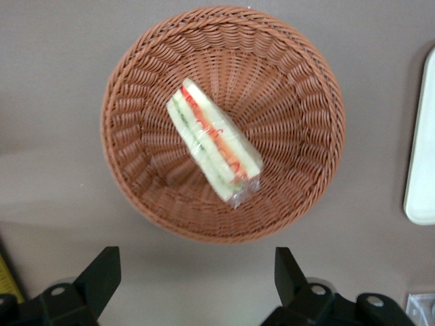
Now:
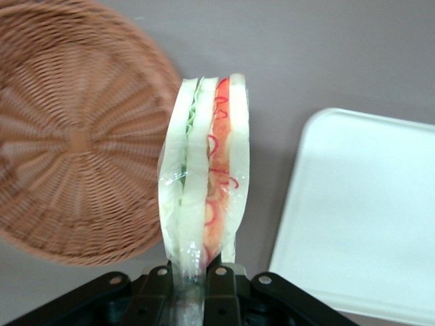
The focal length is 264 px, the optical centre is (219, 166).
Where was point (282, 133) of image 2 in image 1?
[401, 75]
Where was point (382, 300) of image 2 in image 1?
out of view
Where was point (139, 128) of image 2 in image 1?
[272, 109]
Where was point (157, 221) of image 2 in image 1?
[313, 184]
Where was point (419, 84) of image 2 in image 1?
out of view
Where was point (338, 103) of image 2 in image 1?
out of view
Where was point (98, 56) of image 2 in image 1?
[224, 55]
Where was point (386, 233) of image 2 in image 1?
out of view
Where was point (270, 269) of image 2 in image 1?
[404, 201]
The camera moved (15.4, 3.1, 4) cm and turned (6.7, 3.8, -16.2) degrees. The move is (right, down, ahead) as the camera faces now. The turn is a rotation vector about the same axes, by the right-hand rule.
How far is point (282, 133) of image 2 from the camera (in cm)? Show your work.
Same point in image 1: (401, 75)
Lens distortion: small
Without the rotation = (401, 75) rotated by (-6.7, -3.8, 16.2) degrees = (386, 159)
Shift in x = 386 - 282 = 104 px
Pixels from centre = 386 - 219 = 167 px
Depth = (focal length · move right - pixels from centre · move ahead) / shift = (264 · 15.4 - 167 · 4) / 104 = (4065.6 - 668) / 104 = 3397.6 / 104 = 32.7 cm
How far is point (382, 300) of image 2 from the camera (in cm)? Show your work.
Same point in image 1: out of view, so can't triangulate
Estimated depth ≈ 36.7 cm
